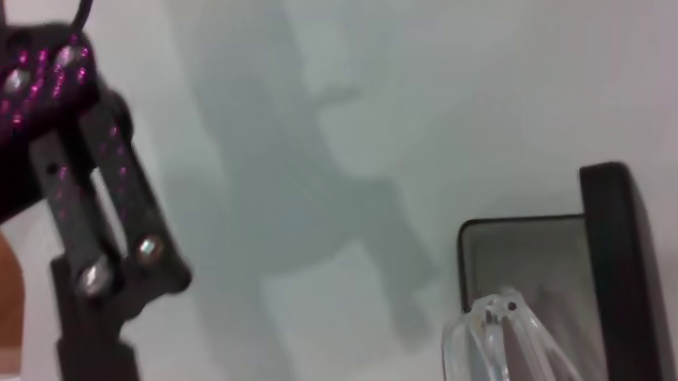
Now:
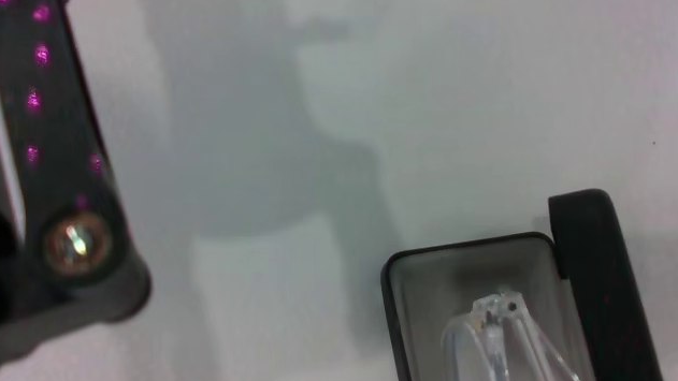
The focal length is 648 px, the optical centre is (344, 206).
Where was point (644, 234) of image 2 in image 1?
[653, 203]
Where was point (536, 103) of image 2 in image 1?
[537, 113]
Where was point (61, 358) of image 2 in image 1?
out of view
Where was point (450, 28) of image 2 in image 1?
[454, 68]
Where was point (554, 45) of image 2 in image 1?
[545, 62]
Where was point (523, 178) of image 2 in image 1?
[537, 177]
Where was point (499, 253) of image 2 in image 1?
[524, 242]
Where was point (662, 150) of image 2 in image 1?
[657, 129]
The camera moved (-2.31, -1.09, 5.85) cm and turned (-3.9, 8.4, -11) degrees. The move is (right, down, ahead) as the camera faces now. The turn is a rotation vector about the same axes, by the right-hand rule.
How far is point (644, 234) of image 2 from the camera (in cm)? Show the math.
Same point in image 1: (653, 203)
Lens distortion: small
Without the rotation = (653, 203) rotated by (3.9, -8.4, 11) degrees = (543, 207)
Disparity in x = 543 - 644 = -101 px
Pixels from centre = 543 - 344 = 199 px
Depth = (focal length · move right - pixels from centre · move ahead) / disparity = (648 · (-2.31) - 199 · 5.85) / (-101) = (-1496.88 - 1164.15) / (-101) = -2661.03 / (-101) = 26.3 cm
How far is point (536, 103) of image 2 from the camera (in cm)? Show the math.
Same point in image 1: (537, 113)
Lens distortion: small
Without the rotation = (537, 113) rotated by (3.9, -8.4, 11) degrees = (457, 100)
Disparity in x = 457 - 536 = -79 px
Pixels from centre = 457 - 344 = 113 px
Depth = (focal length · move right - pixels from centre · move ahead) / disparity = (648 · (-2.31) - 113 · 5.85) / (-79) = (-1496.88 - 661.05) / (-79) = -2157.93 / (-79) = 27.3 cm
